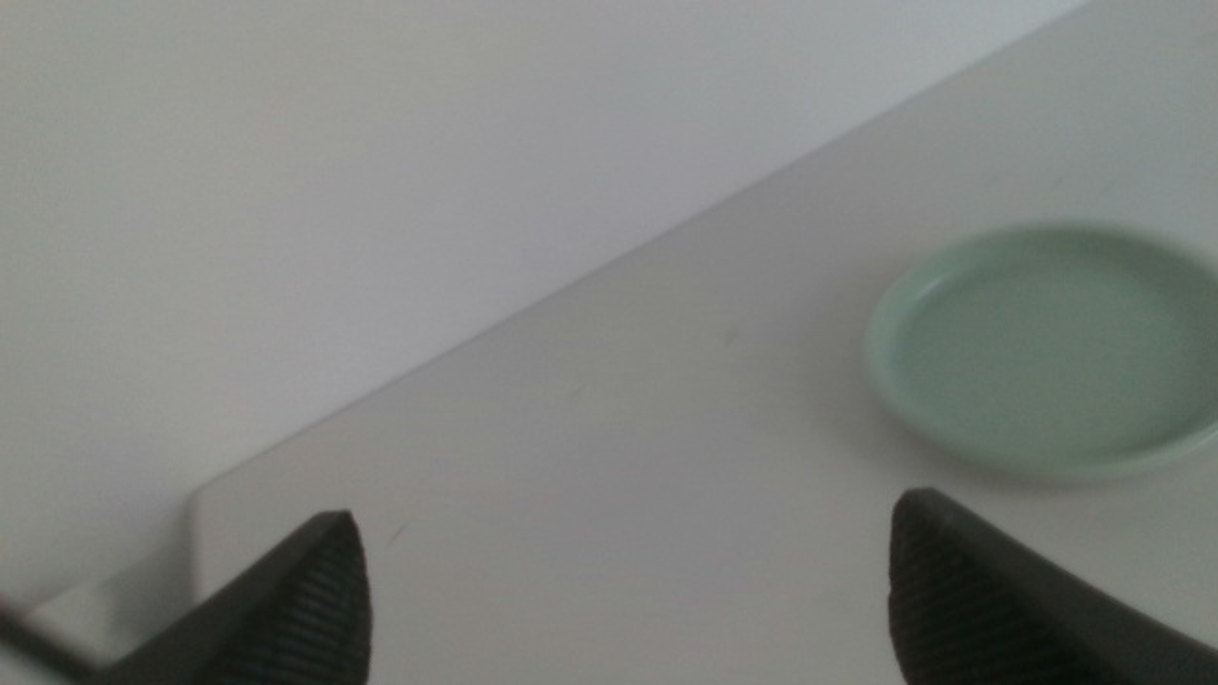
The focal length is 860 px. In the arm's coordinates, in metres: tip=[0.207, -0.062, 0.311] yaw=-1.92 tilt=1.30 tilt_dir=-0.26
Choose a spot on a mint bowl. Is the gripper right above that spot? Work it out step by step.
Mint bowl: at (1047, 343)
Where the gripper would land: below the image
Error right in the image ≈ 0.161 m
Error up in the image ≈ 0.296 m
Image right, in the arm's axes = (cos(yaw), sin(yaw)) = (cos(-1.92), sin(-1.92)) = (-0.342, -0.940)
Image up, in the arm's axes = (-sin(yaw), cos(yaw)) = (0.940, -0.342)
Move = error right × image right + error up × image up = 0.161 × (-0.342, -0.940) + 0.296 × (0.940, -0.342) = (0.223, -0.253) m
Target = tip + move = (0.207, -0.062) + (0.223, -0.253) = (0.430, -0.315) m
Length of the move = √(0.223² + (-0.253)²) = 0.337 m
Lined up (within 0.02 m)? 0.337 ≥ 0.02, so no
